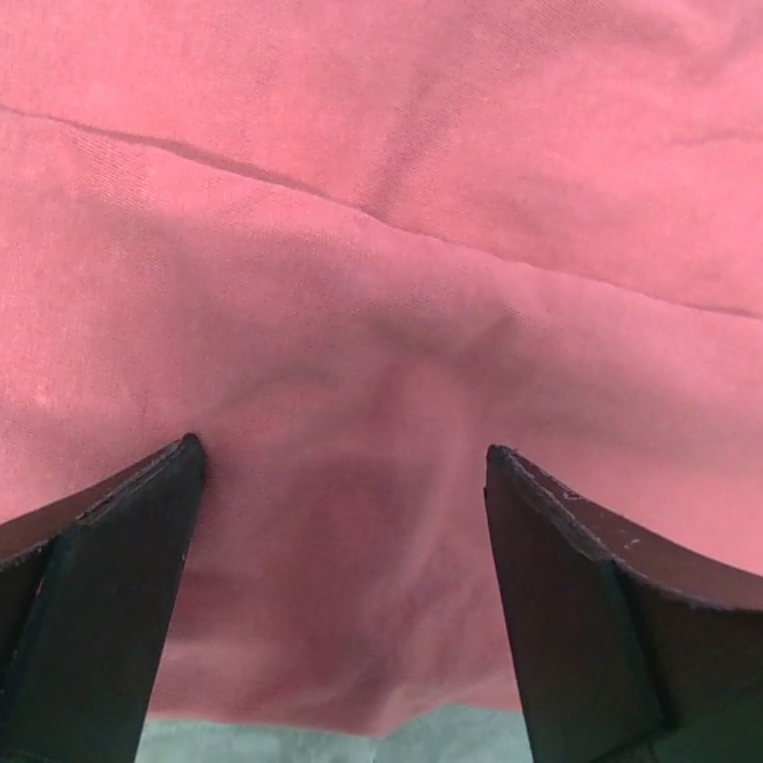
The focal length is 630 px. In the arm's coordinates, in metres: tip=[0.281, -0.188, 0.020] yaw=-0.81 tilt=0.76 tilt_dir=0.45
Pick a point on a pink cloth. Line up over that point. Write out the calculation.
Pink cloth: pixel (360, 242)
Spot straight below the gripper: (338, 456)
Gap right in the image ≈ 0.005 m
Gap up in the image ≈ 0.050 m
Image right, in the arm's axes = (cos(yaw), sin(yaw)) = (cos(-0.81), sin(-0.81)) = (0.689, -0.724)
Image up, in the arm's axes = (-sin(yaw), cos(yaw)) = (0.724, 0.689)
Move = gap right · image right + gap up · image up = 0.005 · (0.689, -0.724) + 0.050 · (0.724, 0.689) = (0.040, 0.031) m
Target = tip + move = (0.281, -0.188) + (0.040, 0.031) = (0.321, -0.157) m
Length of the move = √(0.040² + 0.031²) = 0.051 m
Lined up before moving (within 0.02 m)? 0.051 ≥ 0.02, so no
